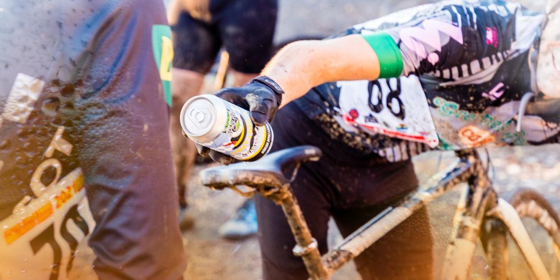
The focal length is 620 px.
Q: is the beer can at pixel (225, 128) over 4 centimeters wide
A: Yes
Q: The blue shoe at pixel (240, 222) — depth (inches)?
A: 81.0 inches
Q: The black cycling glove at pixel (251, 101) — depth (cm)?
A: 83.9 centimeters
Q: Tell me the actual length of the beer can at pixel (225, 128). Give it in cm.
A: 12.4 centimeters
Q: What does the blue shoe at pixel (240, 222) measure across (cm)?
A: 8.9 centimeters
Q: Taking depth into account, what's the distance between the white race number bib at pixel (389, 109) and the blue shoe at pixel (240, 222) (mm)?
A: 993 millimeters
